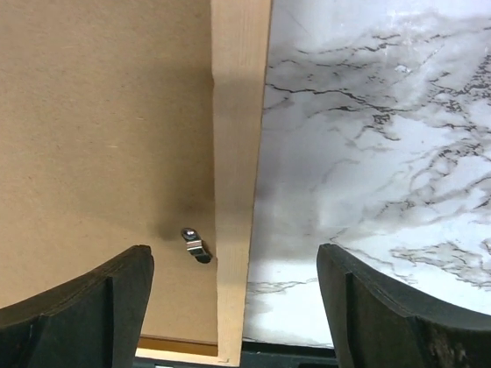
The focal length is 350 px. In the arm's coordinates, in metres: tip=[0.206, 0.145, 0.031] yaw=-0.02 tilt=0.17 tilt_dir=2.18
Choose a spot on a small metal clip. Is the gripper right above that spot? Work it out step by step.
Small metal clip: pixel (196, 247)
Going straight down, the gripper lands at: (236, 240)
Gap right in the picture ≈ -0.022 m
Gap up in the picture ≈ -0.014 m
Picture right, in the arm's axes = (cos(yaw), sin(yaw)) = (cos(-0.02), sin(-0.02)) = (1.000, -0.020)
Picture up, in the arm's axes = (-sin(yaw), cos(yaw)) = (0.020, 1.000)
Move = gap right × picture right + gap up × picture up = -0.022 × (1.000, -0.020) + (-0.014) × (0.020, 1.000) = (-0.022, -0.014) m
Goal = tip + move = (0.206, 0.145) + (-0.022, -0.014) = (0.184, 0.131) m
Length of the move = √((-0.022)² + (-0.014)²) = 0.026 m
Lined up (within 0.02 m)? 0.026 ≥ 0.02, so no
